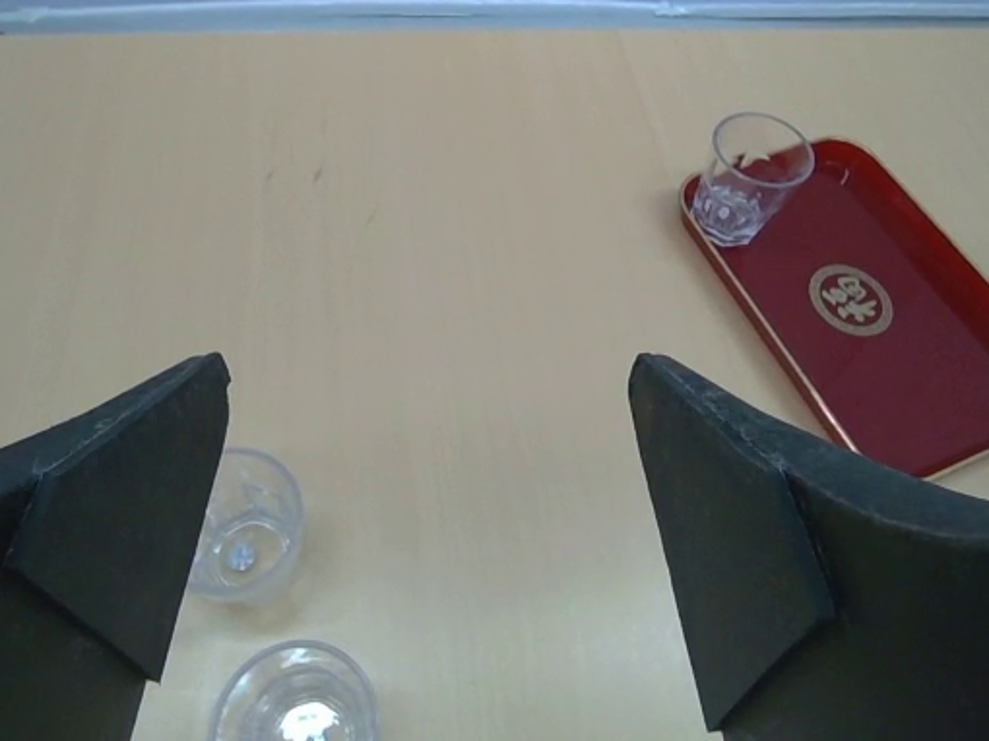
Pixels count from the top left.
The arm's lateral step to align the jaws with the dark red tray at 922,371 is 11.7 inches right.
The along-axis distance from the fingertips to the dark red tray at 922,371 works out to 6.8 inches.
